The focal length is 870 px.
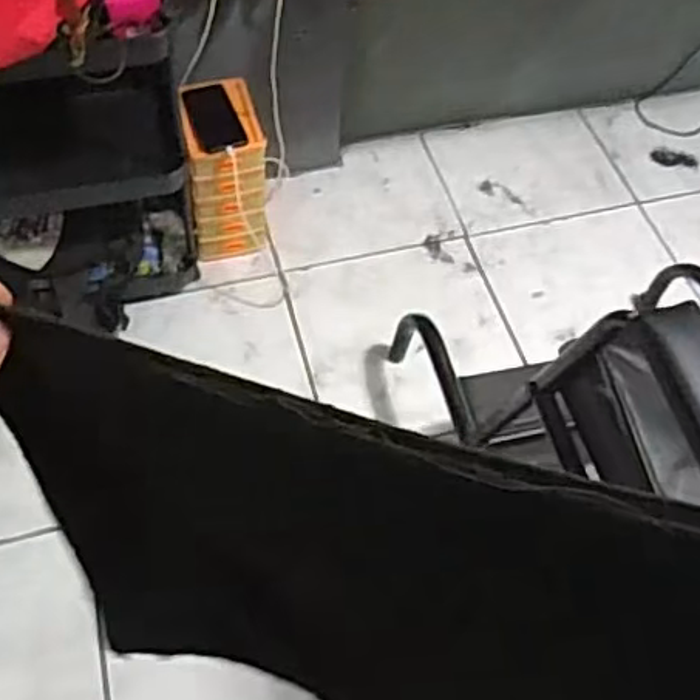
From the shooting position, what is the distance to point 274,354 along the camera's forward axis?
5.197ft

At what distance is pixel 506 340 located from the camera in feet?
5.282

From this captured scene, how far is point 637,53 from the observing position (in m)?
1.824

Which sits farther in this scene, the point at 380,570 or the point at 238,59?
the point at 238,59

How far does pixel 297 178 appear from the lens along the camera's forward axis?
5.808 feet

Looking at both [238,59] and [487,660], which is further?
[238,59]

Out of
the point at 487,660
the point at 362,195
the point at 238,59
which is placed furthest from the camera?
the point at 362,195

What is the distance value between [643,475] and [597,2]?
1138 mm

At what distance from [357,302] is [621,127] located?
0.782 metres

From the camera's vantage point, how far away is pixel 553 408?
1.003 meters

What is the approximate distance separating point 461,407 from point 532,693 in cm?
82.2

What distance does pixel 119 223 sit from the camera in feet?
4.898

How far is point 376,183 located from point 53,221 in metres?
0.671

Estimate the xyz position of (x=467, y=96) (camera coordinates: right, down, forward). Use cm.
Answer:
(25.3, -54.9, 181.4)

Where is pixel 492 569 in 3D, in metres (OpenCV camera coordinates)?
(0.079, 0.119, 0.510)

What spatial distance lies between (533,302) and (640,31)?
64.8 centimetres

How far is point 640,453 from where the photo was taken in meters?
0.882

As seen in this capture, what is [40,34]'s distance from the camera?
98.9cm

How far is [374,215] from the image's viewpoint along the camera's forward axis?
175.5 centimetres

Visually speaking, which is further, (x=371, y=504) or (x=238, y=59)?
(x=238, y=59)

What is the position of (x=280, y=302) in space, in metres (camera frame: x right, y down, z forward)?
(-0.132, -0.096, 1.637)

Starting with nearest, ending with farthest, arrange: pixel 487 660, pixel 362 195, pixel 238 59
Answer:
pixel 487 660 < pixel 238 59 < pixel 362 195

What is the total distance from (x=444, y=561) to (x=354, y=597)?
0.183ft
